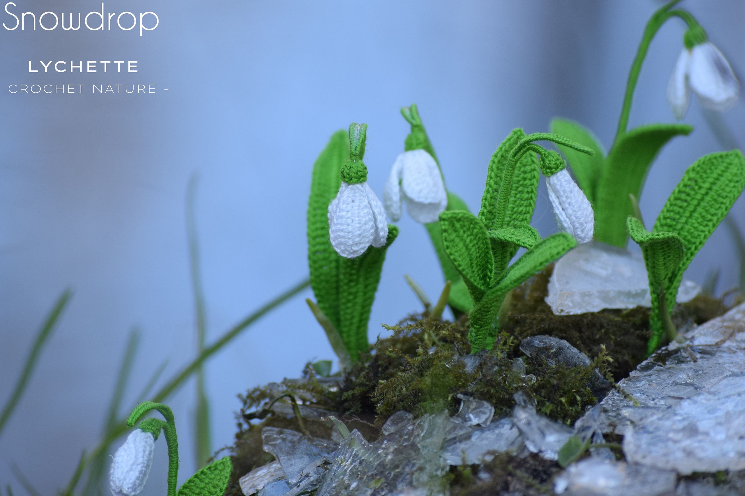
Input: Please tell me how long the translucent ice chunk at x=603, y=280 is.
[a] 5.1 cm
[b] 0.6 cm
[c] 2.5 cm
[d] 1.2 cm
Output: a
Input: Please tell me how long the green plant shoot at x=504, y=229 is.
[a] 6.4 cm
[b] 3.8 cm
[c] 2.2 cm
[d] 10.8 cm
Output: a
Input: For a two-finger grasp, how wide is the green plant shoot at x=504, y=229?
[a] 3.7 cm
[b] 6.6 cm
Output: a
